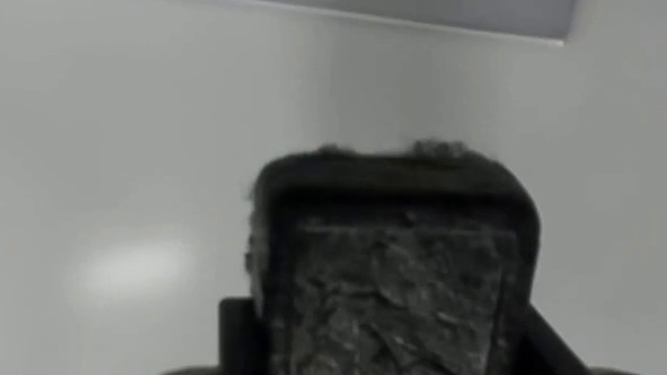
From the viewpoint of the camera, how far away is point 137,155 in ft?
1.003

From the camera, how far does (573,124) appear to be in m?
0.259

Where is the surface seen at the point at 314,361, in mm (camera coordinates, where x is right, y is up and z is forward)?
(-3, -31, 142)

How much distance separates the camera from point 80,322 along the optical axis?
1.030 feet

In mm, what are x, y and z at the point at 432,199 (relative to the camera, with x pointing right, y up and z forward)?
(16, -2, 140)

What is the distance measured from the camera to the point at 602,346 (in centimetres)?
25.6

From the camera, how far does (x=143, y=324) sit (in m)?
0.304

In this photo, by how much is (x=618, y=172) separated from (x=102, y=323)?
0.192 meters

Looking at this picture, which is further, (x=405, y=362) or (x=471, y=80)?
(x=471, y=80)

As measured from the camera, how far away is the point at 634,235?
0.254 meters

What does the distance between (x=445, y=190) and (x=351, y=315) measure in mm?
27

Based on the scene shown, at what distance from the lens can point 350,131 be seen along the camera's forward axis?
28.1 centimetres

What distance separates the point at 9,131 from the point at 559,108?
21.2 cm

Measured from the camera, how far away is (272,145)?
28.8 centimetres

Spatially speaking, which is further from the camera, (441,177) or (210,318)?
(210,318)

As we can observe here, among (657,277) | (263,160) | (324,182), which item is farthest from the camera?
(263,160)

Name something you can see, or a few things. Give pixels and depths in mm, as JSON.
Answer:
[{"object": "duster", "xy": [393, 299], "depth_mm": 141}]

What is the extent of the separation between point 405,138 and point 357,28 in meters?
0.041
